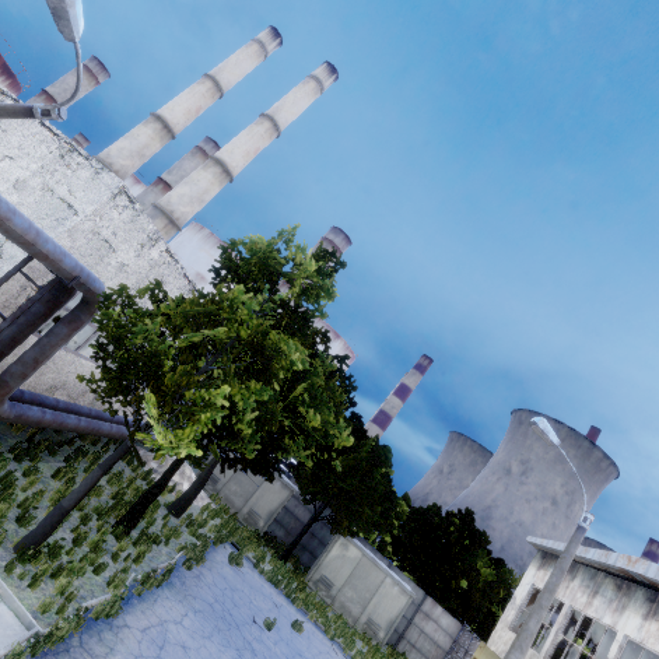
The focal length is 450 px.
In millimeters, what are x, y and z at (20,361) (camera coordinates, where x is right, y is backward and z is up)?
(-8299, -12556, -800)

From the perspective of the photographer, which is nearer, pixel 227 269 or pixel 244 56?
pixel 227 269

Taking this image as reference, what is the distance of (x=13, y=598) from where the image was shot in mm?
8990

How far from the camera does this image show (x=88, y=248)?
14424mm

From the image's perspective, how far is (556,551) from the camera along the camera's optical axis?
24.4m

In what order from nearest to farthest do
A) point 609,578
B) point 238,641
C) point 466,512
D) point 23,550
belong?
point 23,550
point 238,641
point 609,578
point 466,512

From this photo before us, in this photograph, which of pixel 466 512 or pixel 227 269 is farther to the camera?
pixel 466 512

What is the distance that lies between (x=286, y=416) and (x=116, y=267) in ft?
26.5

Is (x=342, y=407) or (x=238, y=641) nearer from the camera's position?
(x=238, y=641)

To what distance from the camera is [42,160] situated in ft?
45.9

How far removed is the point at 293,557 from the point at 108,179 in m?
25.3

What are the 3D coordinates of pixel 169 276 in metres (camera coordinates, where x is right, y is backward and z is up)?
(-6.71, -19.20, 2.34)

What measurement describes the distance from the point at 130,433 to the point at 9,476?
15.4 ft

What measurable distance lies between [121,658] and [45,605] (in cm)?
197

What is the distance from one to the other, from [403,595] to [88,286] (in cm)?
2440

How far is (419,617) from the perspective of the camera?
1173 inches

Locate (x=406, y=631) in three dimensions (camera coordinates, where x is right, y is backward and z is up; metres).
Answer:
(4.96, -29.58, -18.92)

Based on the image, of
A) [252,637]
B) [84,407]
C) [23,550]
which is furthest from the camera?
[84,407]

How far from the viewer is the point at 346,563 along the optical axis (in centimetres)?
2726

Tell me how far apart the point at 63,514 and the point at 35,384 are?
8.06 meters

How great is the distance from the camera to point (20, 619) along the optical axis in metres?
8.87

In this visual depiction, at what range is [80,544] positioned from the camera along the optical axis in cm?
1242

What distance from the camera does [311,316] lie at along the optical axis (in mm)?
12319
